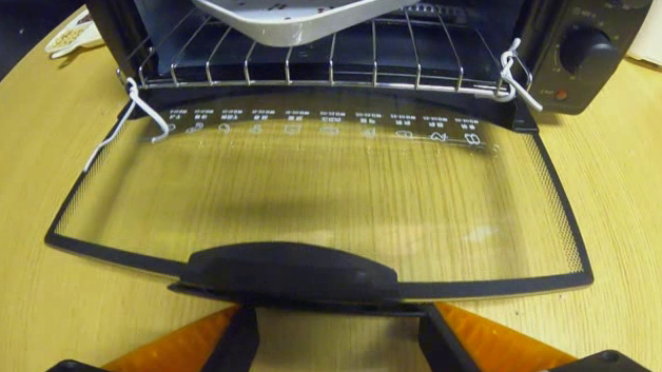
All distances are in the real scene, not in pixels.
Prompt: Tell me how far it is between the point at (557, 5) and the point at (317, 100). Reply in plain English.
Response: The point at (317, 100) lies at a distance from the point at (557, 5) of about 17.2 centimetres.

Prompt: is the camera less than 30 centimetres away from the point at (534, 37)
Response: yes

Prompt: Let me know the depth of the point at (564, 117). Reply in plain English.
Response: The camera sees the point at (564, 117) at a depth of 22.7 centimetres.

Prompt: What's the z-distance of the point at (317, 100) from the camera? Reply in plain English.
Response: The camera is separated from the point at (317, 100) by 23.5 centimetres.

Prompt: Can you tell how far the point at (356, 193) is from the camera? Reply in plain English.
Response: The range from the camera to the point at (356, 193) is 19.4 centimetres.

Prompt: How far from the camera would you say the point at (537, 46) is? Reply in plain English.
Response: The distance between the lens and the point at (537, 46) is 16.1 centimetres.

